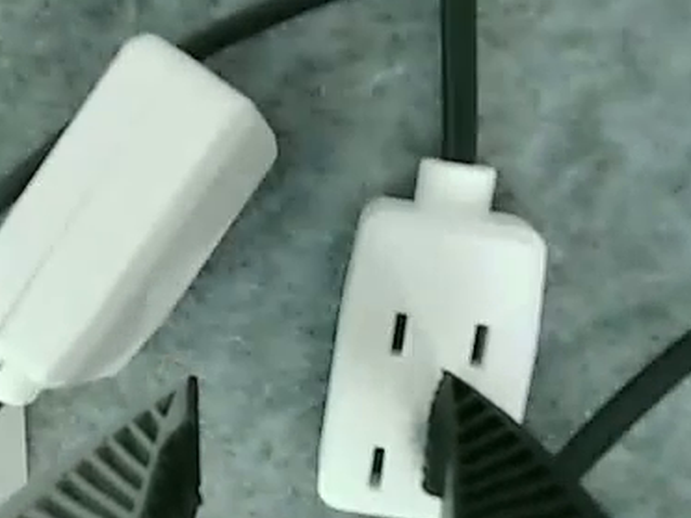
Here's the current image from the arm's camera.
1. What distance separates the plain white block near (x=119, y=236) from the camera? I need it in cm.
10.5cm
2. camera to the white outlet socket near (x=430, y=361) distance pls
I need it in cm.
12.3cm
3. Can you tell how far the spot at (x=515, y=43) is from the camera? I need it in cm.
11.6cm
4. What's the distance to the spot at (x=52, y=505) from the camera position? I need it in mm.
92mm
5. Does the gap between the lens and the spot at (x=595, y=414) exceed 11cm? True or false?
true
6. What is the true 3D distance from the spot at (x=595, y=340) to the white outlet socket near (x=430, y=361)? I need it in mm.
29mm
